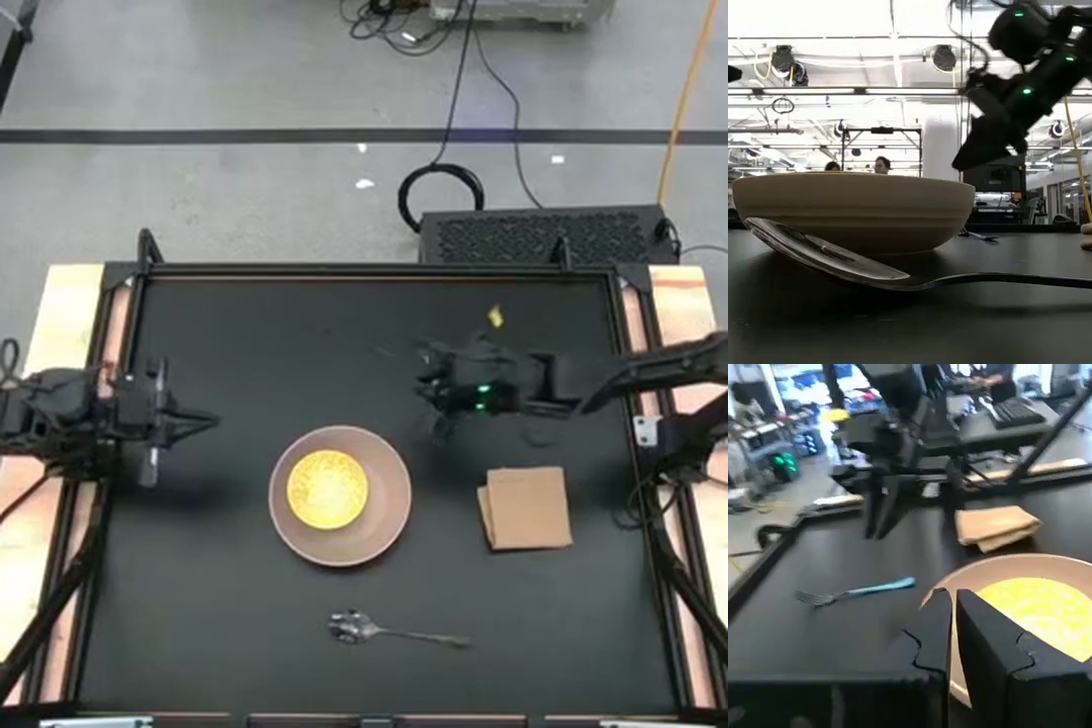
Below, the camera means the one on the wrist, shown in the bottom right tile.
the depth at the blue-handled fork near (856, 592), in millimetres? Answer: 484 millimetres
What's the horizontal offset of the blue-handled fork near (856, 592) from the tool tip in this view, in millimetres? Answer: 113 millimetres left
